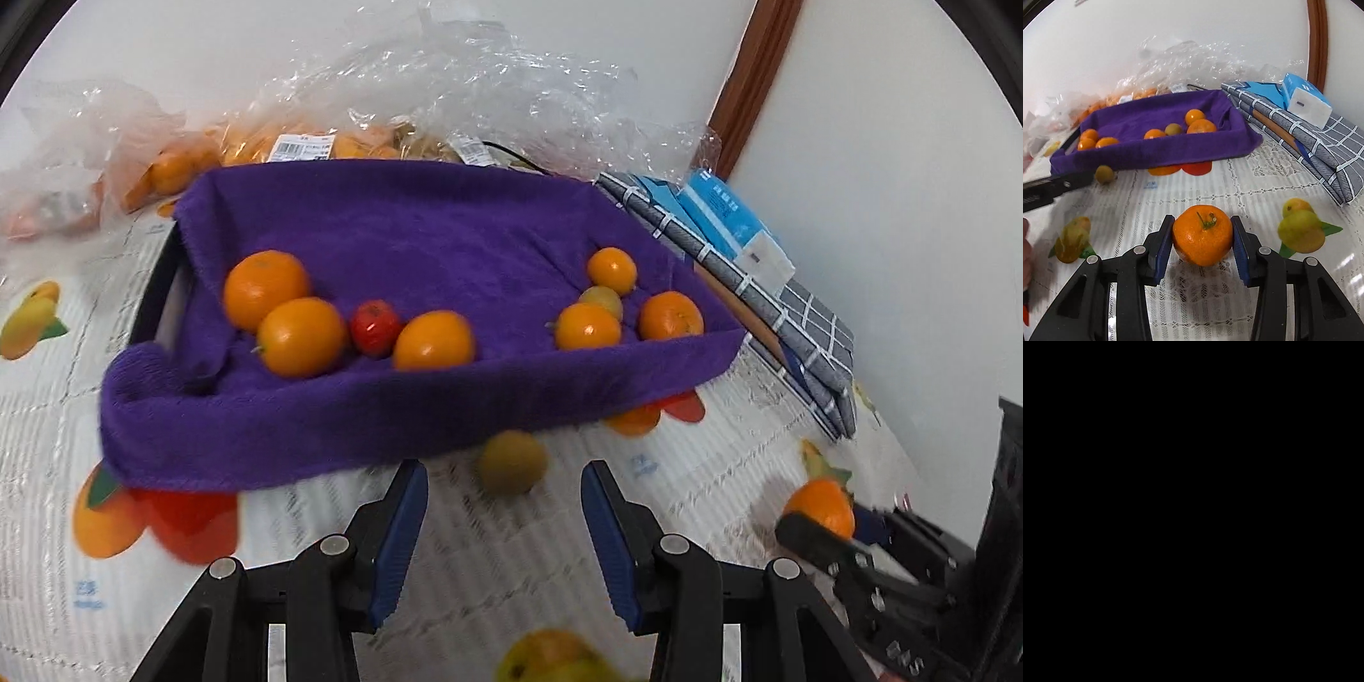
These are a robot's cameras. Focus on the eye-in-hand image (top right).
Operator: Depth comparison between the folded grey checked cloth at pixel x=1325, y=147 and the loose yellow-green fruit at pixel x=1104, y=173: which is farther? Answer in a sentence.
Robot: Ranking the folded grey checked cloth at pixel x=1325, y=147 and the loose yellow-green fruit at pixel x=1104, y=173 by depth, the farther comes out as the loose yellow-green fruit.
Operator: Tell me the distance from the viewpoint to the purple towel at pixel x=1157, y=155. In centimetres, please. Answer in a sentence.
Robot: Looking through the camera, the purple towel at pixel x=1157, y=155 is about 19.9 cm away.
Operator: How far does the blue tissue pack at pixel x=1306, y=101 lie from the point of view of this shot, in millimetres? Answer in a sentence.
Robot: The estimated depth of the blue tissue pack at pixel x=1306, y=101 from the camera is 220 mm.
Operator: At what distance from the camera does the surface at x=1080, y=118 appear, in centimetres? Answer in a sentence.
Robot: The surface at x=1080, y=118 has a depth from the camera of 38.1 cm.
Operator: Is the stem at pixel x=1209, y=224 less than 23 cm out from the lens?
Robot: yes
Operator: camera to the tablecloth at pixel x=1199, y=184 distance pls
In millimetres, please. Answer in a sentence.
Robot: Measured from the camera, the tablecloth at pixel x=1199, y=184 is 181 mm away.
